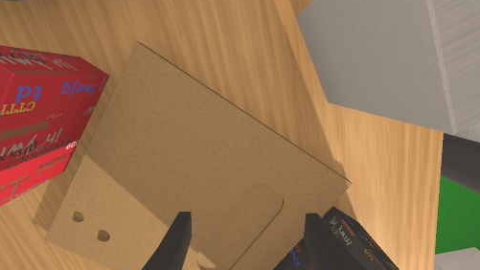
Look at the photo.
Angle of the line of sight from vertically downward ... 16 degrees
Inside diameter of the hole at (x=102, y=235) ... 14 mm
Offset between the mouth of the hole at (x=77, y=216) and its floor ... 5 mm
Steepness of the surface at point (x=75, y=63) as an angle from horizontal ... 90 degrees
